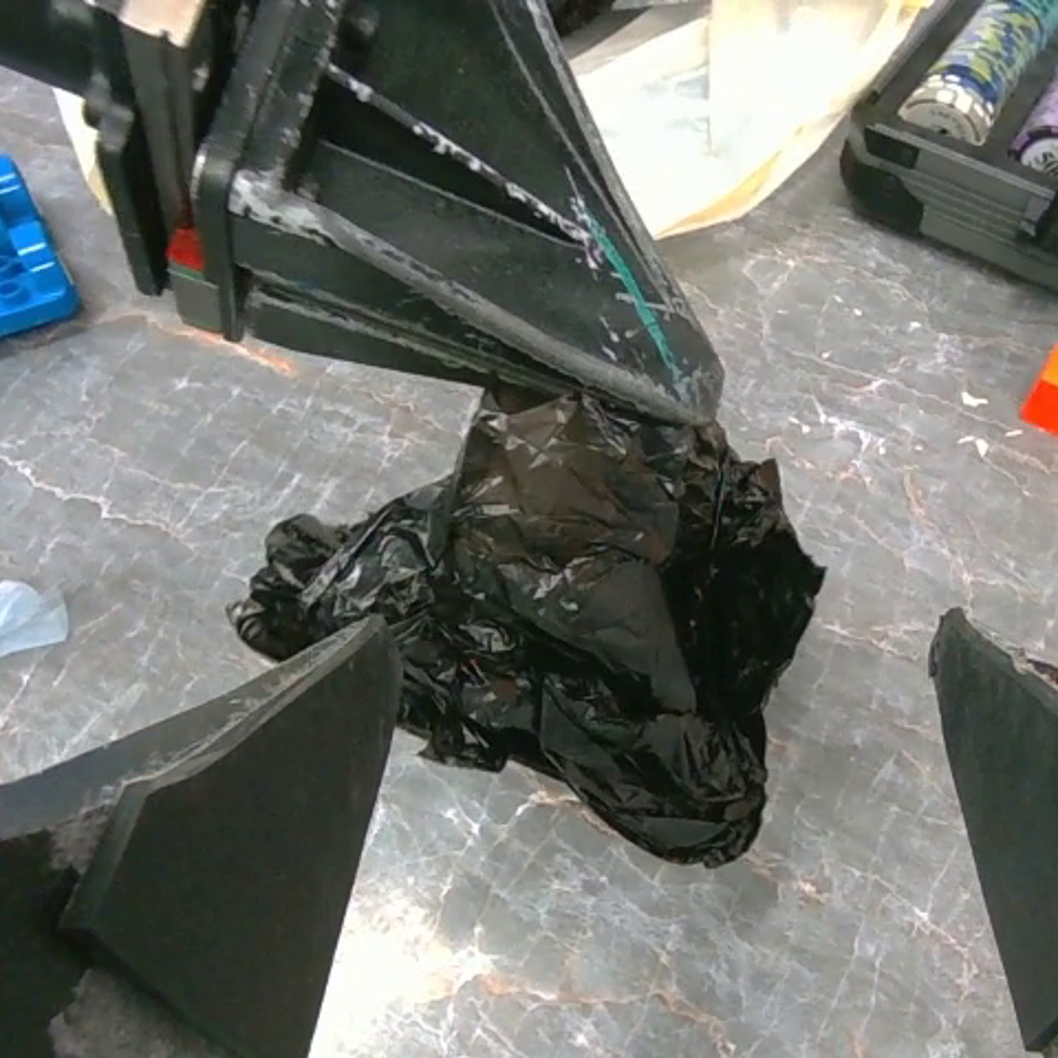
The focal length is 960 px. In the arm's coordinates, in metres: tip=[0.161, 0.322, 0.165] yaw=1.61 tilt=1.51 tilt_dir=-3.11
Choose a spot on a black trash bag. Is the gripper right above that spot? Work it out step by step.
Black trash bag: pixel (591, 578)
Spot straight below the gripper: (646, 749)
Error right in the picture ≈ -0.012 m
Error up in the picture ≈ 0.017 m
Picture right, in the arm's axes = (cos(yaw), sin(yaw)) = (cos(1.61), sin(1.61)) = (-0.039, 0.999)
Picture up, in the arm's axes = (-sin(yaw), cos(yaw)) = (-0.999, -0.039)
Move = error right * picture right + error up * picture up = -0.012 * (-0.039, 0.999) + 0.017 * (-0.999, -0.039) = (-0.017, -0.013) m
Target = tip + move = (0.161, 0.322) + (-0.017, -0.013) = (0.144, 0.309) m
Distance to move = sqrt((-0.017)^2 + (-0.013)^2) = 0.021 m
Lined up (within 0.02 m)? 0.021 >= 0.02, so no
